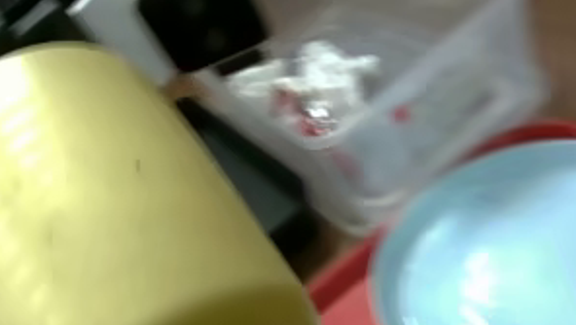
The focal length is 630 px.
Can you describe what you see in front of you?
A blurry view shows a large yellow rounded object on the left, a clear container with white and red crumpled items inside, and a light blue round object beside something red.
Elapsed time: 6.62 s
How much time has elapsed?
6.62 seconds
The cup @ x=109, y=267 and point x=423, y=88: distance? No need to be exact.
36 centimeters
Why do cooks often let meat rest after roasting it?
Resting helps the meat hold on to its juices when it is sliced.
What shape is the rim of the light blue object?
Round
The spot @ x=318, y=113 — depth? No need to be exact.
54 centimeters
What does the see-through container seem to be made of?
Clear plastic
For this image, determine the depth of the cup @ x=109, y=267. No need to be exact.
10 centimeters
